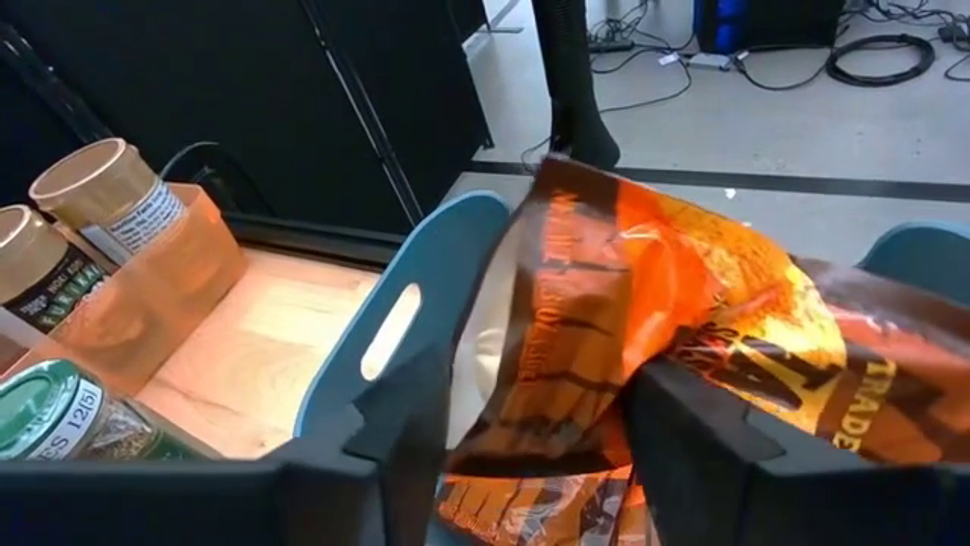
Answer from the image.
Operator: For an observer opposite the camera and looking at it, does the orange-and-dark spice packet located at (x=652, y=281) appear to the left of the green-lidded spice jar located at (x=65, y=422)?
Robot: Yes.
Operator: If the gripper were directly over the green-lidded spice jar located at (x=65, y=422) but should be over the orange-and-dark spice packet located at (x=652, y=281), which way should it shift to correct the error, left or right?
Robot: Right.
Operator: Cutting a taut straight cable from the camera to each object, which object, the green-lidded spice jar located at (x=65, y=422) or the orange-and-dark spice packet located at (x=652, y=281), gets the shorter cable?
Robot: The orange-and-dark spice packet.
Operator: Which fits the blank to make this false, farther from or closer to: 'the orange-and-dark spice packet located at (x=652, y=281) is ___ the camera than the green-lidded spice jar located at (x=65, y=422)'?
Robot: Farther from.
Operator: If pixels are streamed from the bottom row upward, does the orange-and-dark spice packet located at (x=652, y=281) arrive after the green-lidded spice jar located at (x=65, y=422)?
Robot: Yes.
